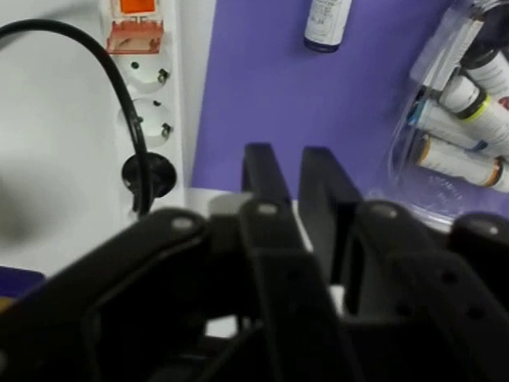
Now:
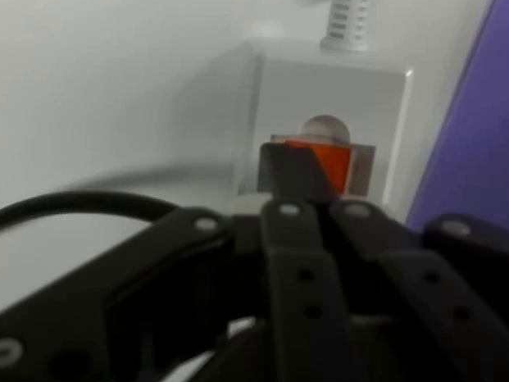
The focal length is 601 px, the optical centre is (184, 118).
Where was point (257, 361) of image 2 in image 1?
on the gripper
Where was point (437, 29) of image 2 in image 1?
out of view
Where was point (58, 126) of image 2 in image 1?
out of view
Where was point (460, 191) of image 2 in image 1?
out of view
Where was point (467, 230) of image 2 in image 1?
on the gripper
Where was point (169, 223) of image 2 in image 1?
on the gripper
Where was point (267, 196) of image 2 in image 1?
on the gripper
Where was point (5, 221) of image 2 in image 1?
out of view
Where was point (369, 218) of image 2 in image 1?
on the gripper
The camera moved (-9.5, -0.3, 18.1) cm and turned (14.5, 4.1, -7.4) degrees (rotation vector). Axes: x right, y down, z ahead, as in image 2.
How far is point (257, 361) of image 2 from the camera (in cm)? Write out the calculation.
Same point in image 1: it moves with the camera, so can't triangulate
Depth by eye ≈ 8.6 cm
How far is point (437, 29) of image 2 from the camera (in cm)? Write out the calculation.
Same point in image 1: out of view, so can't triangulate
Depth by eye ≈ 21.5 cm
